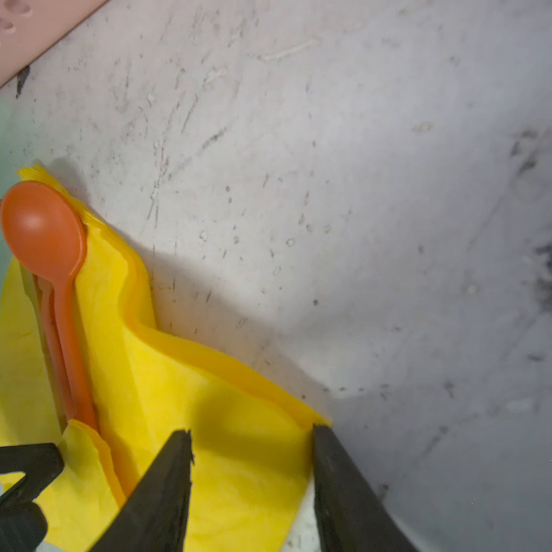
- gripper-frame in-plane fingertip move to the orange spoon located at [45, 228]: Left by 92 millimeters / up by 38 millimeters.
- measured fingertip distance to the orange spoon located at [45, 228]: 125 millimeters.
